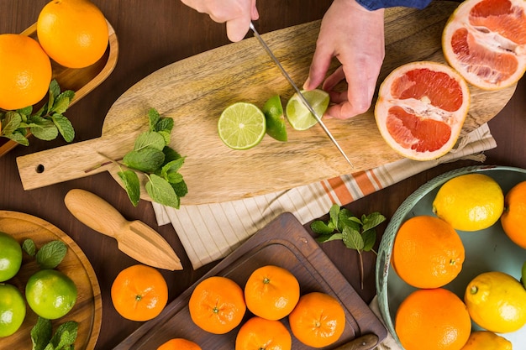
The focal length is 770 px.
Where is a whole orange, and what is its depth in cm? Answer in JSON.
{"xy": [427, 252], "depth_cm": 76.8}
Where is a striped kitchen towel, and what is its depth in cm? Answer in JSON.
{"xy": [303, 202], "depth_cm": 87.6}
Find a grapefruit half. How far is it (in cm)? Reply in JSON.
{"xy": [422, 109], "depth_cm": 81.6}
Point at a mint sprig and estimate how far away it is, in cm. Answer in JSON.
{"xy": [349, 231], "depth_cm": 85.3}
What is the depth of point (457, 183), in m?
0.798
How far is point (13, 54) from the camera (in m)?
0.777
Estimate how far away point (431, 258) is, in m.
0.767
